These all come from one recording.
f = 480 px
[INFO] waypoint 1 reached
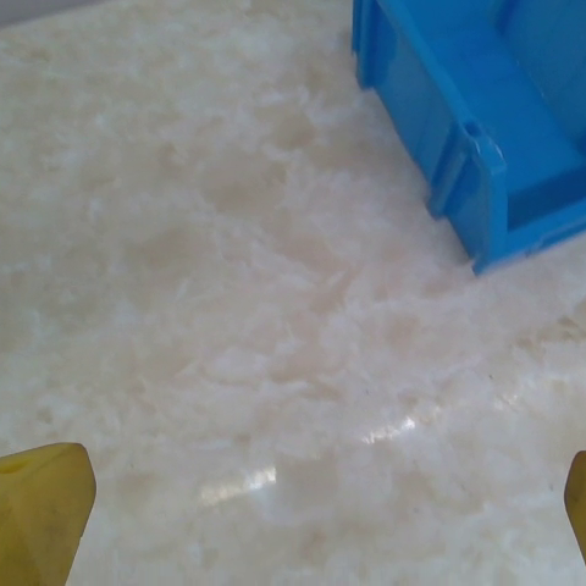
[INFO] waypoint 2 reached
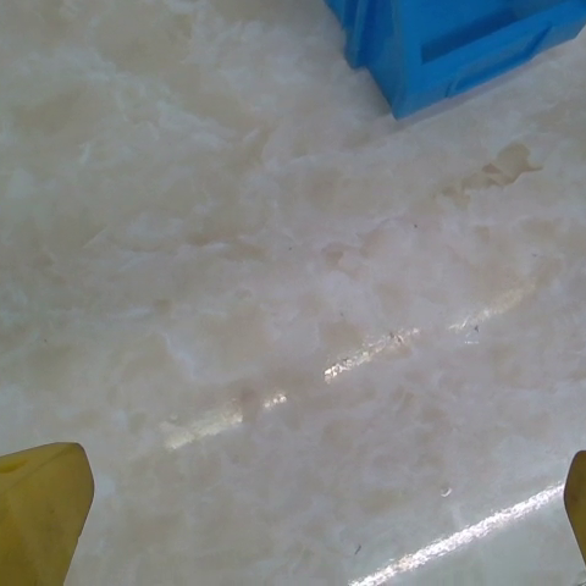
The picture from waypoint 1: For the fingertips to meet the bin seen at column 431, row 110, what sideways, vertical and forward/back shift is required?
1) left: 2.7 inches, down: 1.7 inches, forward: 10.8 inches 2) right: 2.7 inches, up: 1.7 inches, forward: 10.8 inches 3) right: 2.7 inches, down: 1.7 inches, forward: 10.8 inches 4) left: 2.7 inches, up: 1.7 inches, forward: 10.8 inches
2
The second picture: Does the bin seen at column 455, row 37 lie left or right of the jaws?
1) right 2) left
1
